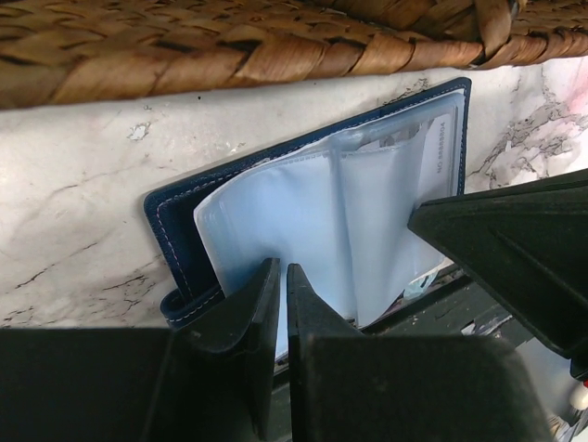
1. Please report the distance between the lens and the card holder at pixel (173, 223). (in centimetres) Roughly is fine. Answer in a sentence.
Along the camera's viewing axis, the card holder at pixel (173, 223) is 12 centimetres out.
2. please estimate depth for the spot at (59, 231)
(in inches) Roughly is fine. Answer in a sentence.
The spot at (59, 231) sits 4 inches from the camera.
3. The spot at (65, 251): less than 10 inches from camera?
Yep
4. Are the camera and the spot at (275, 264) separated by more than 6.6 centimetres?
Yep
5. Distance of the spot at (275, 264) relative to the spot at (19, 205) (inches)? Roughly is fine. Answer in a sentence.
The distance of the spot at (19, 205) from the spot at (275, 264) is about 3 inches.
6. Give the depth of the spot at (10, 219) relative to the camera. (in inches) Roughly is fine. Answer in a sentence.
In this image, the depth of the spot at (10, 219) is roughly 4 inches.
